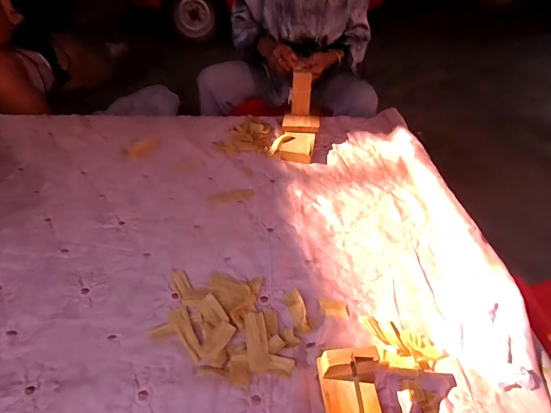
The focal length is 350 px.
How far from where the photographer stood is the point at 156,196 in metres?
0.687

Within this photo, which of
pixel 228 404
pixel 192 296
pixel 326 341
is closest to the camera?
pixel 228 404

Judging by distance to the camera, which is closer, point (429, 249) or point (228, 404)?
point (228, 404)

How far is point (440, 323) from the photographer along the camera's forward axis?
499 millimetres

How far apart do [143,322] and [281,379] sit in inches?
8.15

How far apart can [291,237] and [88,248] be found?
33.9cm

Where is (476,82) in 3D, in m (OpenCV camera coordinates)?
(1.078, -0.667, 1.889)

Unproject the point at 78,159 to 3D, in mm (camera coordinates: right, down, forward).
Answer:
(-427, -102, 763)

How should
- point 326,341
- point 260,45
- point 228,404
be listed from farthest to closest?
1. point 260,45
2. point 326,341
3. point 228,404

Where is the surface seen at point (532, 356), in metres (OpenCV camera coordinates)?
(0.319, 0.186, 0.437)

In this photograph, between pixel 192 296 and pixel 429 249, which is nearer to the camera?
pixel 192 296

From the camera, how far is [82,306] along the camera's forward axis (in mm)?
507

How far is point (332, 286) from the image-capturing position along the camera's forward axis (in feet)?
1.774

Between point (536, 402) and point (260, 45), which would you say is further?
point (260, 45)

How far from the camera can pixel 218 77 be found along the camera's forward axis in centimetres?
109.9

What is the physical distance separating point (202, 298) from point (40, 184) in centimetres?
44.2

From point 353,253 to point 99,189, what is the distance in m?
0.501

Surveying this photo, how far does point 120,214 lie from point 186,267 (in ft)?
0.606

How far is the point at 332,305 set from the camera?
1.693 ft

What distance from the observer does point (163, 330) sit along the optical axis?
480mm

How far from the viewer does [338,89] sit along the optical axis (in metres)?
1.076

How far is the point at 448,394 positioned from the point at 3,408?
52.0cm

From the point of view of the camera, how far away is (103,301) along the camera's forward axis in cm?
51.6
